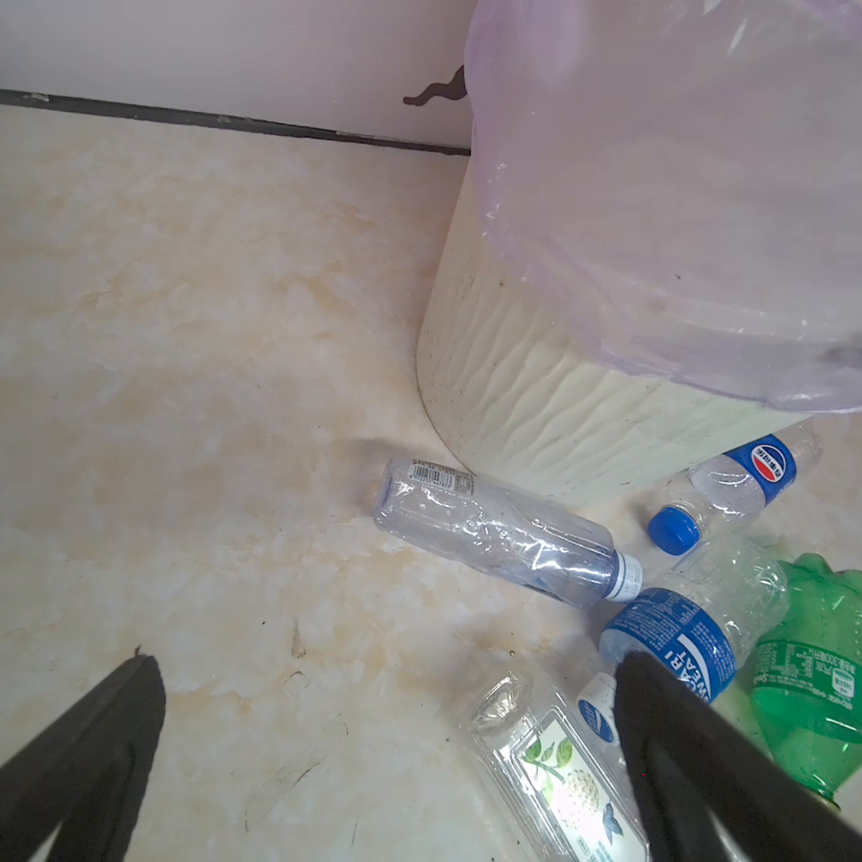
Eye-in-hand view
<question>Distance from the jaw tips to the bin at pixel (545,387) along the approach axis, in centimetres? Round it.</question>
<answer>Only counting the approach direction, the bin at pixel (545,387) is forward of the fingertip plane by 17 cm.</answer>
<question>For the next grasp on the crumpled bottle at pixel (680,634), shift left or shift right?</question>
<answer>Relative to the end effector, the crumpled bottle at pixel (680,634) falls on the right.</answer>
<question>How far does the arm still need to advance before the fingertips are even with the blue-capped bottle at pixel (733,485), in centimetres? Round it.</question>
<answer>Projected onto the approach axis, the distance from the fingertips to the blue-capped bottle at pixel (733,485) comes to 23 cm.</answer>
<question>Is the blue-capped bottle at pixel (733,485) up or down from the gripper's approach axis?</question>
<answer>To aim directly at the blue-capped bottle at pixel (733,485), the end effector must shift, in its own frame, down.</answer>
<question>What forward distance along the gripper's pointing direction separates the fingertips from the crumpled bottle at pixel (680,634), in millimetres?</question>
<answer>Along the gripper's pointing direction, the crumpled bottle at pixel (680,634) lies ahead of the fingertips by 138 mm.</answer>
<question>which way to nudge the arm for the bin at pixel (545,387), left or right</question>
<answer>To reach the bin at pixel (545,387), the hand has to go right.</answer>
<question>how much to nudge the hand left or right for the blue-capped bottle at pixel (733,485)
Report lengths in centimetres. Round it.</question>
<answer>I need to move sideways to line up with the blue-capped bottle at pixel (733,485), and the move is 26 cm to the right.</answer>
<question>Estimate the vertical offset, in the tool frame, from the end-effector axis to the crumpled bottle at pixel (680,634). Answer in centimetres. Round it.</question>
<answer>For the arm to point straight at the crumpled bottle at pixel (680,634), its up/down shift in the gripper's own frame is 15 cm down.</answer>
